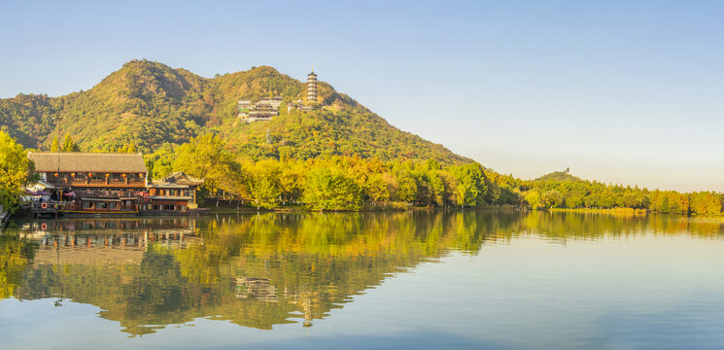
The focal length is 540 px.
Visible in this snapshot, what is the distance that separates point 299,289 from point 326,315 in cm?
468

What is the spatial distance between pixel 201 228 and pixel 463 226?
3462 centimetres

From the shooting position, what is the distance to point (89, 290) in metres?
22.7

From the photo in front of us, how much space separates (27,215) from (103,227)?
20959mm

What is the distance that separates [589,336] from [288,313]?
10.1 m

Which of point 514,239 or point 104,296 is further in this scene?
point 514,239

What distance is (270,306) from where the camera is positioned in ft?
66.5

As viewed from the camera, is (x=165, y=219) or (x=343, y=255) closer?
(x=343, y=255)

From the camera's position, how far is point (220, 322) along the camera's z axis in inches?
710

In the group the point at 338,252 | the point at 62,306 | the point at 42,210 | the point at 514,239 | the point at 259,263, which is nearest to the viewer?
the point at 62,306

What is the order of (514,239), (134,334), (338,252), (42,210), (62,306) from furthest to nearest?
(42,210)
(514,239)
(338,252)
(62,306)
(134,334)

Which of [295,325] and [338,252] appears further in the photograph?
[338,252]

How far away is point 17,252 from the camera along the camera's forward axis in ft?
111

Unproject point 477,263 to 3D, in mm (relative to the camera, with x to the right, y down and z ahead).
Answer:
(7162, 5507, 33719)

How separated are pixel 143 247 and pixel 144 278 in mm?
13978

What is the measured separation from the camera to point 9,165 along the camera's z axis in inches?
2520

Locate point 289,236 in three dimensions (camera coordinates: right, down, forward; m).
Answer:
(-6.58, 5.57, 49.19)

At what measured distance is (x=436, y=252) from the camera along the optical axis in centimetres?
3947

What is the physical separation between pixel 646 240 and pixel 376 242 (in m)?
30.1

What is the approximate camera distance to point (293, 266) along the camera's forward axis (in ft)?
98.6

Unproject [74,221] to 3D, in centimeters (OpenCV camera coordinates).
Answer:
(-3503, 562, 6631)

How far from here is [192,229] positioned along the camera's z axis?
56500mm

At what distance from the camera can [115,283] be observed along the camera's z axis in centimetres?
2422
